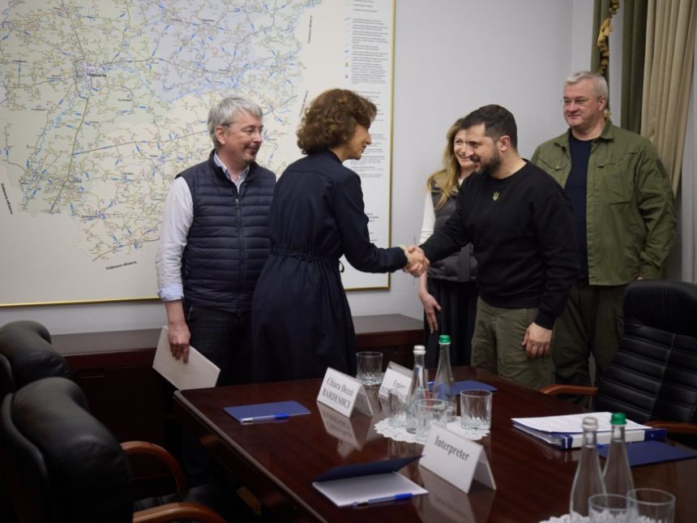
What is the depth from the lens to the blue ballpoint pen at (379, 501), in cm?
162.6
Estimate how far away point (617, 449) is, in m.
1.393
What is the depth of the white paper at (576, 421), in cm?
216.0
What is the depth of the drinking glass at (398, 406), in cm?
216.2
